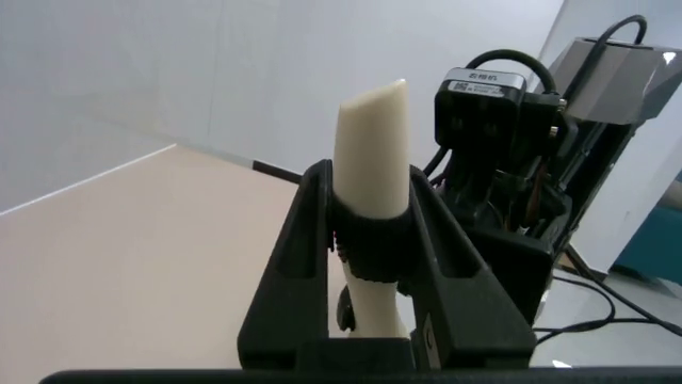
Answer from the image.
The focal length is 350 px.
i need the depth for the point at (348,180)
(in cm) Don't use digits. Ten centimetres
